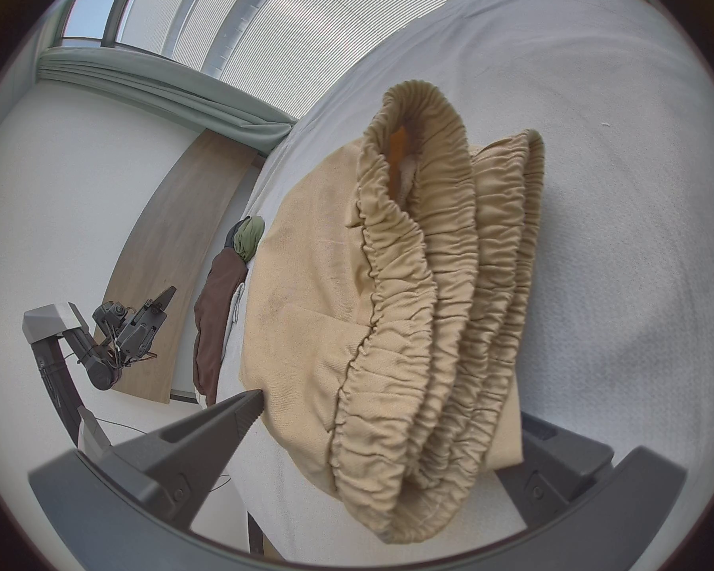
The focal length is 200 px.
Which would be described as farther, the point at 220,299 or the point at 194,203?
the point at 194,203

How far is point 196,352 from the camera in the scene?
0.46 meters

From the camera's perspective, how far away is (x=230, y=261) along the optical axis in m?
0.48

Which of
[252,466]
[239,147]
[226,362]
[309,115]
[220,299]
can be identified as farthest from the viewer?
[239,147]

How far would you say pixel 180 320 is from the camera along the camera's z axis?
0.71m

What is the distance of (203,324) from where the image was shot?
1.453ft

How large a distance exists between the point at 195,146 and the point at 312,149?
43.52 inches

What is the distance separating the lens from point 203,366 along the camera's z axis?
0.40 meters

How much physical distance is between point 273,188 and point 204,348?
46.6 centimetres

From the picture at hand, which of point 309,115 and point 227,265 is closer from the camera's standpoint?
point 227,265

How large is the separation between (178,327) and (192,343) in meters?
0.09

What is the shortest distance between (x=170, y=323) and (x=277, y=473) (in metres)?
0.91

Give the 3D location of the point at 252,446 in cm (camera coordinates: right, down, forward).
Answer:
(-12.1, 18.6, 18.3)

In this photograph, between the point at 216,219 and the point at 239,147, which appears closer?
the point at 216,219

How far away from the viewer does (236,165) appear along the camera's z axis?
1.03 meters

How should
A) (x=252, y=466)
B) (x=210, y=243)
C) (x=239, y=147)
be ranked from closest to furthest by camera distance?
1. (x=252, y=466)
2. (x=210, y=243)
3. (x=239, y=147)

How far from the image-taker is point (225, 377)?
334 millimetres

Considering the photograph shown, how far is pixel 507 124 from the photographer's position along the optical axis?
0.09m

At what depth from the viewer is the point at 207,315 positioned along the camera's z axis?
0.44 metres

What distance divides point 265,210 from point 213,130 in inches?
39.84

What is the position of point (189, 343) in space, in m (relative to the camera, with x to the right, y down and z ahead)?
(-0.739, 0.251, 0.731)

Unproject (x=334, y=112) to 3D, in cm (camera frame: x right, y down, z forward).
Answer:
(-5.3, -40.7, 39.6)

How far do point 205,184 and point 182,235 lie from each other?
329 millimetres
